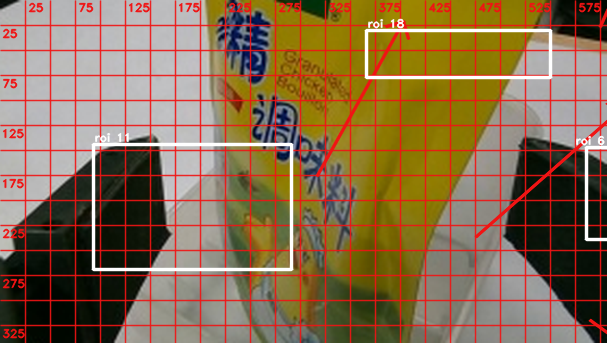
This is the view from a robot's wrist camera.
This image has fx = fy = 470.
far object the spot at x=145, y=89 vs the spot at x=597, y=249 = The spot at x=145, y=89
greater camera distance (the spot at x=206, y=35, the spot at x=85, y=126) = The spot at x=206, y=35
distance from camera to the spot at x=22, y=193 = 32.7 cm
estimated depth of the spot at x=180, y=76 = 41.4 cm
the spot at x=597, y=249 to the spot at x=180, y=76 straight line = 38.5 cm
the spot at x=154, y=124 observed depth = 36.7 cm
